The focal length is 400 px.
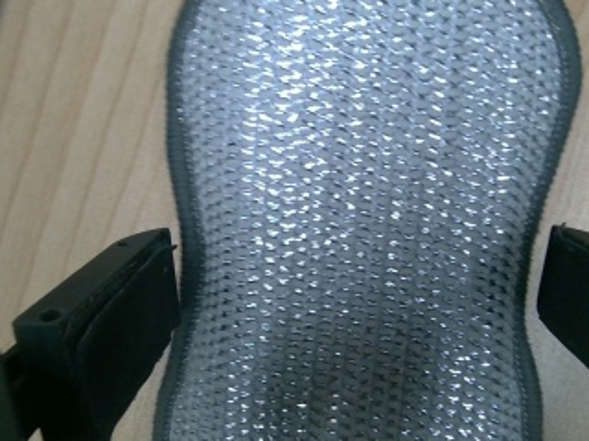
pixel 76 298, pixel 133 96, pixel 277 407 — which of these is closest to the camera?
pixel 76 298

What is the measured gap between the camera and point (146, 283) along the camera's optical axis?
77mm

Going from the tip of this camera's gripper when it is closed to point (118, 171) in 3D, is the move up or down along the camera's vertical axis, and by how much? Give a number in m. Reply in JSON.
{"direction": "up", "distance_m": 0.020}

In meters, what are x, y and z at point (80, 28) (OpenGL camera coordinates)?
(-0.058, 0.052, -0.109)

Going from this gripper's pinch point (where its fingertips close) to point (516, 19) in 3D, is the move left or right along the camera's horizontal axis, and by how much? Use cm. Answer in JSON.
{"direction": "right", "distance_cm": 2.9}

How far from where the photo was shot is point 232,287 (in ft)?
0.279

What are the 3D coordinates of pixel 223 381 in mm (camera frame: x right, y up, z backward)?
(-15, -35, -86)

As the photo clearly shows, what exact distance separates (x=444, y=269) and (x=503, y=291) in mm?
14

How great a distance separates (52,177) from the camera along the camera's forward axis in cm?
11.3

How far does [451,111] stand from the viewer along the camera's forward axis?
7.9 cm

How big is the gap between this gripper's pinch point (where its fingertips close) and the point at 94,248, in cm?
7.2

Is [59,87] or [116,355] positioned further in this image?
[59,87]

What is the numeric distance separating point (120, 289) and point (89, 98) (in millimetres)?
66

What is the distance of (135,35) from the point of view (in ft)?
0.355

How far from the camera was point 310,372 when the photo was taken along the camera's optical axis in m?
0.085

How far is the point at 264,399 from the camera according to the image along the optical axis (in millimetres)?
86

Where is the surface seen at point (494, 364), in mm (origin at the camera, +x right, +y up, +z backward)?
(43, -31, -83)

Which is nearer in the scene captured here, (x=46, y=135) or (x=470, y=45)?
(x=470, y=45)

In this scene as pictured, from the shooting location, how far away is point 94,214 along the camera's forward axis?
112mm

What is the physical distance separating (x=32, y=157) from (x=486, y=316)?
0.123 metres

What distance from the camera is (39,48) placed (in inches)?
4.35

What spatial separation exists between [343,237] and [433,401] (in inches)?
1.60

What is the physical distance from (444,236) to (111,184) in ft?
0.288

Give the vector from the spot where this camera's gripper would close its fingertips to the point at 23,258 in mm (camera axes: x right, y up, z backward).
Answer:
(-92, -4, -3)

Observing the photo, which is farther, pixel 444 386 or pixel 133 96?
pixel 133 96

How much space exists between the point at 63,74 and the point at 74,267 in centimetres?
5.3

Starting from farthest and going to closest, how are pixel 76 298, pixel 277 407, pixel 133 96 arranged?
pixel 133 96 → pixel 277 407 → pixel 76 298
